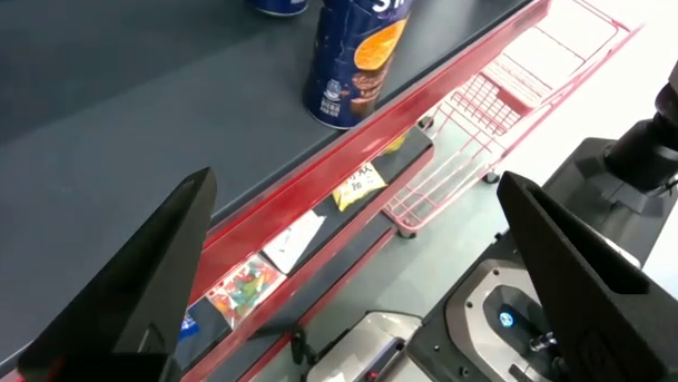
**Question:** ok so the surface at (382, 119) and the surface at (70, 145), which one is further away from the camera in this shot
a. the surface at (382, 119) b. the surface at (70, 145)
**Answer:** a. the surface at (382, 119)

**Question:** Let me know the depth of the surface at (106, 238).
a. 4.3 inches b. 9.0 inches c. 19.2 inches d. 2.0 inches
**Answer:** b. 9.0 inches

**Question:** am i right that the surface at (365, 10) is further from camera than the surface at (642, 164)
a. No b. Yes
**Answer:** a. No

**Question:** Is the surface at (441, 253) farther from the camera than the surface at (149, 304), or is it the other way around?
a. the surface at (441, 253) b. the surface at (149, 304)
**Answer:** a. the surface at (441, 253)

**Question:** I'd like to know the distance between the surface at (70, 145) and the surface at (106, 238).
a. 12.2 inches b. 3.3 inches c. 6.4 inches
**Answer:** b. 3.3 inches

